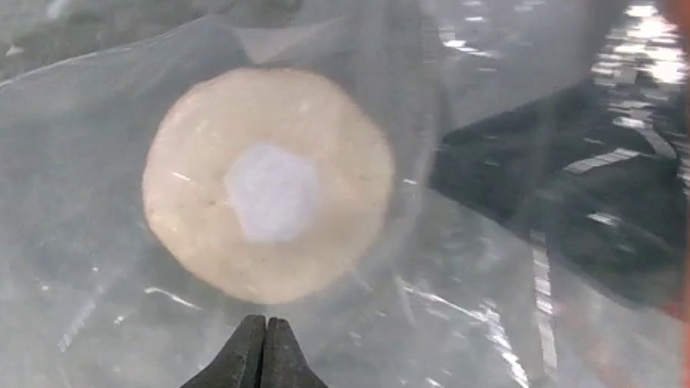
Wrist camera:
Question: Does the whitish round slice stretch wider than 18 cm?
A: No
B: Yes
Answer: A: No

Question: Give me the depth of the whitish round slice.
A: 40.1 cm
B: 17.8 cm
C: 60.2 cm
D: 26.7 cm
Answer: B: 17.8 cm

